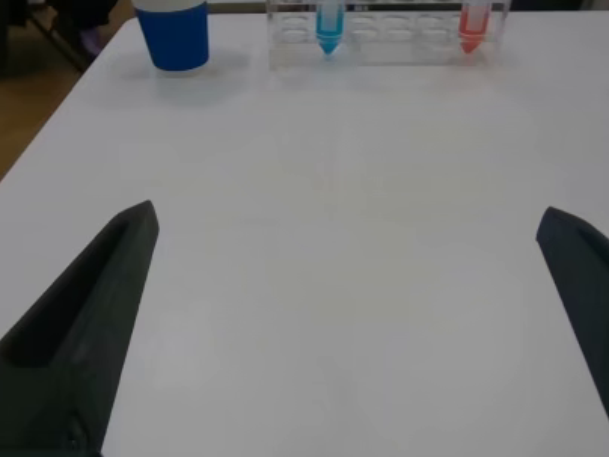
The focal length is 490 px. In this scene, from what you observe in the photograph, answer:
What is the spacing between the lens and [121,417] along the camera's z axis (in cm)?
22.9

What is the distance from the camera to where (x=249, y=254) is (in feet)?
1.016

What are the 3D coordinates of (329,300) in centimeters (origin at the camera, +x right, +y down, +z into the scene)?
(1.4, 4.2, 28.1)

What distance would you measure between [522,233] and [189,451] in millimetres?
244

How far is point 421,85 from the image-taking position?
1.590ft

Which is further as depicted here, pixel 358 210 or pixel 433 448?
pixel 358 210

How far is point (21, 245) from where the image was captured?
1.039 feet

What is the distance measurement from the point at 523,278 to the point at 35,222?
0.322 metres

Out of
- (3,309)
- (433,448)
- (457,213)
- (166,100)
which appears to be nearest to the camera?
(433,448)

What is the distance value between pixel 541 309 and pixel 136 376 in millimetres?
224

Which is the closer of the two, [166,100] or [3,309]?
[3,309]

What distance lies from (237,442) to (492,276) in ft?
0.577

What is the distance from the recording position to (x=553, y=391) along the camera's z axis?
237mm

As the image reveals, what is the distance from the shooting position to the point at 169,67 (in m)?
0.497

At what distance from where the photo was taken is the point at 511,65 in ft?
1.693

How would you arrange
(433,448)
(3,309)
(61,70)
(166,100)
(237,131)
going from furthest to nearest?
1. (61,70)
2. (166,100)
3. (237,131)
4. (3,309)
5. (433,448)

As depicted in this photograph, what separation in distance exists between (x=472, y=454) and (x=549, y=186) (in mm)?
225

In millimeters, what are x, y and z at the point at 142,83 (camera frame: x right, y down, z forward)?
(-163, -145, 491)

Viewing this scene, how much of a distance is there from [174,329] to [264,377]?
0.060m

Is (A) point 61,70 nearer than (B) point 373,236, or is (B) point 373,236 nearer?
(B) point 373,236

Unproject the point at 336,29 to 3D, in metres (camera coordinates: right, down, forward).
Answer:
(0.033, -0.199, 0.490)

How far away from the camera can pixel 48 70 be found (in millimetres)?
2203

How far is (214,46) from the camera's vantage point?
0.557 metres
